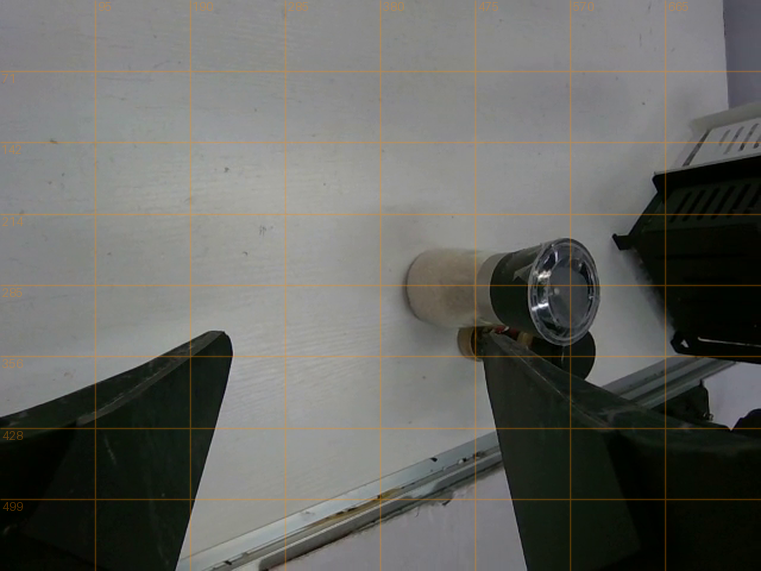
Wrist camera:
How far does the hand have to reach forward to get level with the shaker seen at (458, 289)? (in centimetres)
Around 12.3 cm
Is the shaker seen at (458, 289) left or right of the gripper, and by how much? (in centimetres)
Right 6.4 cm
